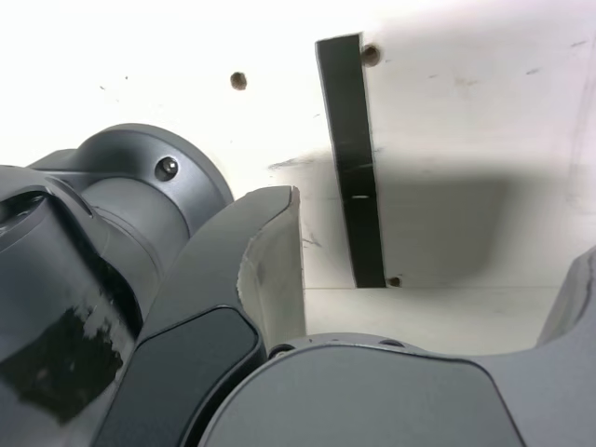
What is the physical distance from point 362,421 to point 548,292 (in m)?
0.216

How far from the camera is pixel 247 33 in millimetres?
165

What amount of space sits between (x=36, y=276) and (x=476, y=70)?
0.191 meters

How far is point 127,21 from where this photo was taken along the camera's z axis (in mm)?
172

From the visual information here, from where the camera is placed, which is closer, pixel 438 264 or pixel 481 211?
pixel 481 211

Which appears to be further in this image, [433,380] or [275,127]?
[275,127]

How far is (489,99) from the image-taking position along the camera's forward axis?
6.34 inches

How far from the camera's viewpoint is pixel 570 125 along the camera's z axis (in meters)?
0.161

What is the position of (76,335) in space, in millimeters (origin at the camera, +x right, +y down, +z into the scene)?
(-84, 43, 138)

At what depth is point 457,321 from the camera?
9.43 inches

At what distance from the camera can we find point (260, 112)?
0.606ft

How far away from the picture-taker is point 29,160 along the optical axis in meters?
0.232

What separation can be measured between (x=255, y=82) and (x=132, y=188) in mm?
84

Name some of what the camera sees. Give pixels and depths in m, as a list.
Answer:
- strip (354, 168): 0.192 m

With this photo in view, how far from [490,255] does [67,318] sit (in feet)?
0.689

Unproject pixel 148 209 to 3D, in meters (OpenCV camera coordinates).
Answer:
(-0.076, -0.008, 0.187)

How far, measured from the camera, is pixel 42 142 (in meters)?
0.222

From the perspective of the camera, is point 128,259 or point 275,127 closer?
point 128,259
